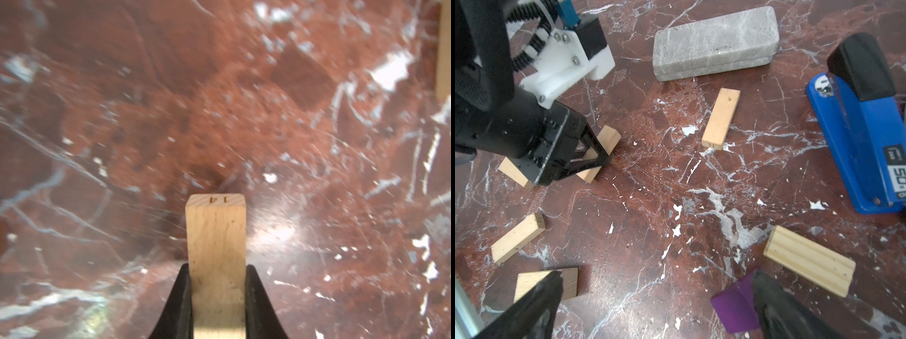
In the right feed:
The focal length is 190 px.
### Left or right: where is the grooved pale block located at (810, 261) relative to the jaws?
My answer: right.

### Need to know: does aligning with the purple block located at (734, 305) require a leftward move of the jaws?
no

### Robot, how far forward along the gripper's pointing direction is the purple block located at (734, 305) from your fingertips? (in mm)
36 mm ahead.

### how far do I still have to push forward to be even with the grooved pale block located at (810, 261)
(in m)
Roughly 0.052 m.

